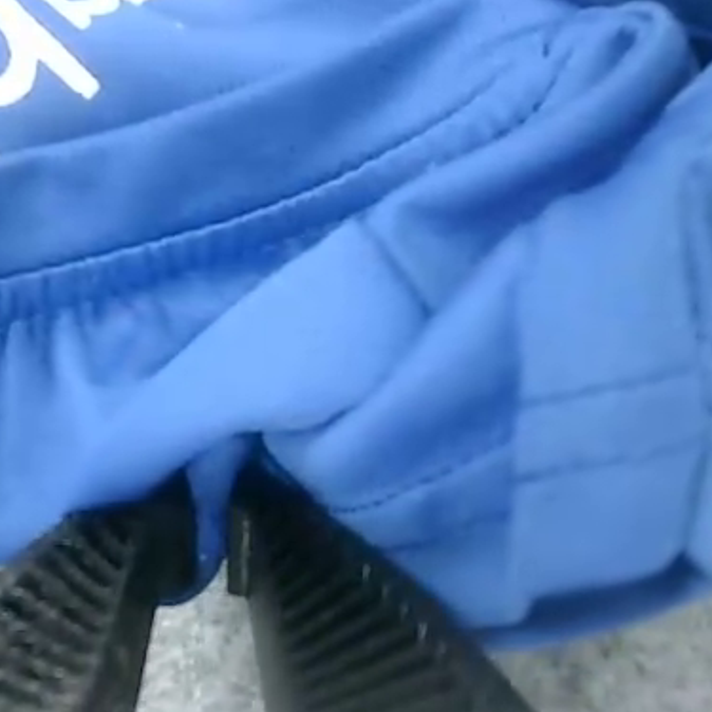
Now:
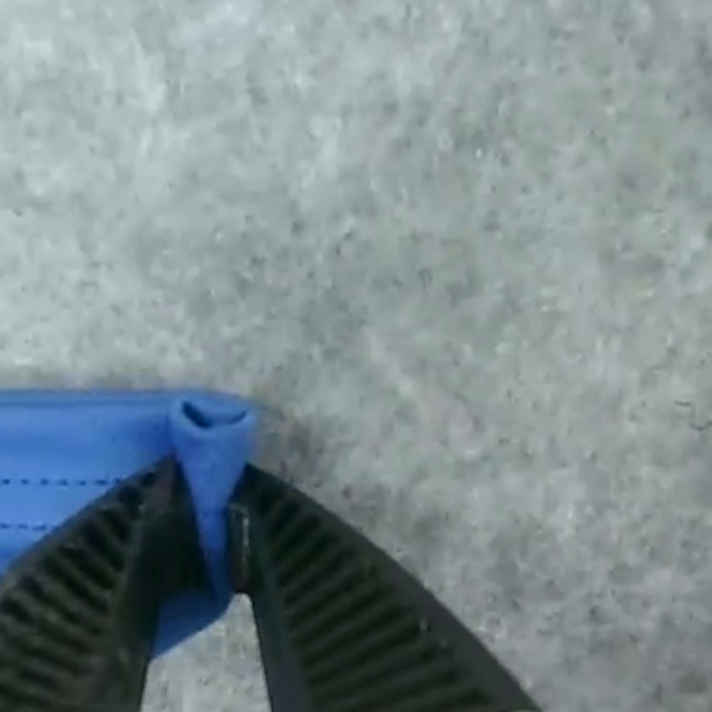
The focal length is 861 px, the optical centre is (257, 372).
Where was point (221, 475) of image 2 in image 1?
moved
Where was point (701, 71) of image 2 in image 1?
out of view
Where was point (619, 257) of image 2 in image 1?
out of view
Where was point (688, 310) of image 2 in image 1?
out of view
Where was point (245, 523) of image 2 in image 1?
on the gripper
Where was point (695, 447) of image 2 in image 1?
out of view
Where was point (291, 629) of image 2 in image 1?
on the gripper
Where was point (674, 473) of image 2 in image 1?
out of view
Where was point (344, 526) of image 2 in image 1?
on the gripper
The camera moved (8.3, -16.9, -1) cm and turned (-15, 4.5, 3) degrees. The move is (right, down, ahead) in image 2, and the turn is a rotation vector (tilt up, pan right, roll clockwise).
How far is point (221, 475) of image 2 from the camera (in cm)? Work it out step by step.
Match in image 1: it moved, so can't triangulate
Estimated depth ≈ 11.5 cm
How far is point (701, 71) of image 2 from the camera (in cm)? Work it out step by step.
Match in image 1: out of view, so can't triangulate
Estimated depth ≈ 11.5 cm
